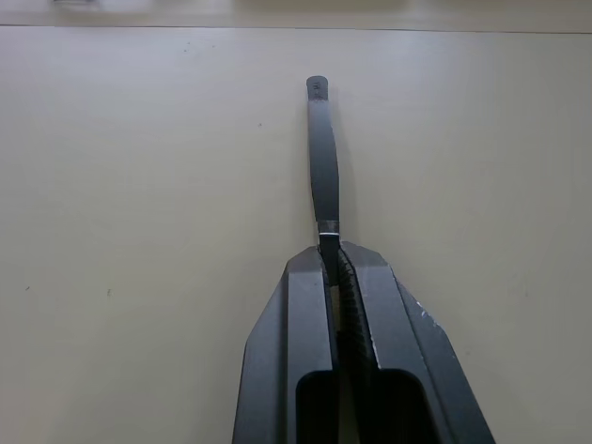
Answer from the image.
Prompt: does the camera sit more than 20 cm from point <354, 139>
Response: no

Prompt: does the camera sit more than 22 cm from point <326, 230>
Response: no

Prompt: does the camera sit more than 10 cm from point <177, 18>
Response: yes

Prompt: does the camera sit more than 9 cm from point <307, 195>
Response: yes

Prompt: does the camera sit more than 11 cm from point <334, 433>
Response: no

